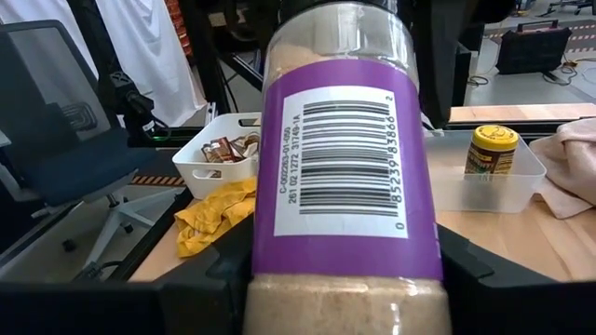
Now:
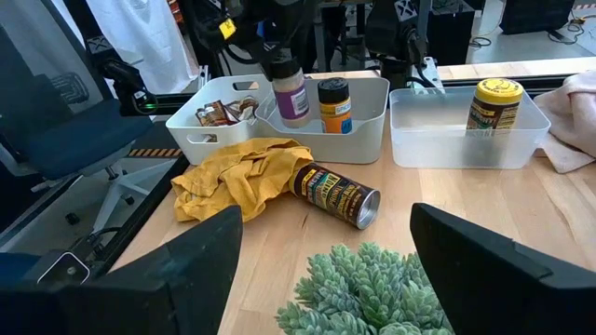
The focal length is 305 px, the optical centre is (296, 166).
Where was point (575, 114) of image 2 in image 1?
[570, 161]
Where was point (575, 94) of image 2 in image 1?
[568, 142]
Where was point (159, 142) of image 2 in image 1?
[162, 168]
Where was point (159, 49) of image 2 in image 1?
[167, 80]
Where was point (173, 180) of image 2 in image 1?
[177, 215]
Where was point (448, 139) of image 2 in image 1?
[447, 182]
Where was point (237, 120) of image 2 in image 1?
[241, 156]
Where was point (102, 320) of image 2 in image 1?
on the gripper
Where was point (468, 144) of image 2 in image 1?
[467, 188]
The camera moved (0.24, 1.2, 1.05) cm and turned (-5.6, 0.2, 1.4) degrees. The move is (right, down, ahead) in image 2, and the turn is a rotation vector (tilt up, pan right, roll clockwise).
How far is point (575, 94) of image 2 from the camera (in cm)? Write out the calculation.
Match in image 1: (568, 142)
Lens distortion: small
Without the rotation = (568, 142) rotated by (5.6, -0.2, -1.4) degrees = (569, 105)
Shift in y = 105 - 94 = 11 px
Pixels from centre = 105 - 166 = -61 px
Depth = (focal length · move down - pixels from centre · move ahead) / shift = (305 · 1.2 - (-61) · 1.05) / 11 = (366 - (-64.05)) / 11 = 430.05 / 11 = 39.1 cm
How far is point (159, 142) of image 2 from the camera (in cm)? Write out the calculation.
Match in image 1: (162, 168)
Lens distortion: small
Without the rotation = (162, 168) rotated by (5.6, -0.2, -1.4) degrees = (160, 141)
Shift in x = 160 - 159 = 1 px, too small to triangulate
Estimated depth ≈ 241.3 cm
